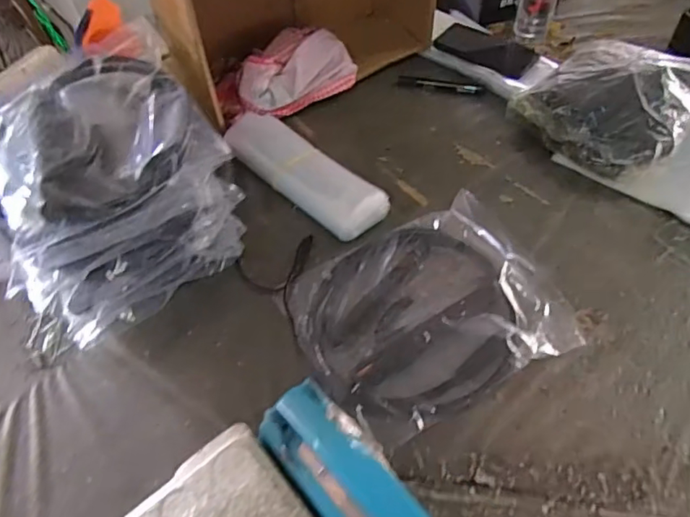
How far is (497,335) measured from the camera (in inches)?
23.87

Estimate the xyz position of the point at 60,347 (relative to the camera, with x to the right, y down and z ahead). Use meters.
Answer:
(-0.348, 0.109, 0.646)

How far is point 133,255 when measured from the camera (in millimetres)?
601

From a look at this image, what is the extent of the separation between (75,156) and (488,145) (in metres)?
0.564

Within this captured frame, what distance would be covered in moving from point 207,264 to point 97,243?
0.156 metres

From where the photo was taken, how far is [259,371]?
0.610 metres

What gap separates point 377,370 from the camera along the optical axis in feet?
1.942

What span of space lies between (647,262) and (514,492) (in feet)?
1.131

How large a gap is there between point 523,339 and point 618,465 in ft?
0.496

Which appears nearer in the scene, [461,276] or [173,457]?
[173,457]

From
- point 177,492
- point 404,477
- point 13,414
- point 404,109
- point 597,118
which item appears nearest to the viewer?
point 177,492

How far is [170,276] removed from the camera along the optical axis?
25.50 inches

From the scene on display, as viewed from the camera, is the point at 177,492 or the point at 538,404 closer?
the point at 177,492

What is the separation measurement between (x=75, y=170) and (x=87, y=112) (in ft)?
0.335

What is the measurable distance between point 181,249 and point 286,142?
25.1 cm

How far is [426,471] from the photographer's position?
0.543m

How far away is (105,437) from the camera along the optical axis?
0.578 m

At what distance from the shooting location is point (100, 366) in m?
0.623

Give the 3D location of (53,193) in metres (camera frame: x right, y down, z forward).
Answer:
(-0.308, -0.068, 0.556)

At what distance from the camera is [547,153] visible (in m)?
0.801

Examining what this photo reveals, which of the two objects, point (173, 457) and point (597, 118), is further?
point (597, 118)

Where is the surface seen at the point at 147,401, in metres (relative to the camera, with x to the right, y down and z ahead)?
(-0.223, 0.162, 0.599)

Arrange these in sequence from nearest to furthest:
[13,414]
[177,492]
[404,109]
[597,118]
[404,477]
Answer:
[177,492] < [404,477] < [13,414] < [597,118] < [404,109]
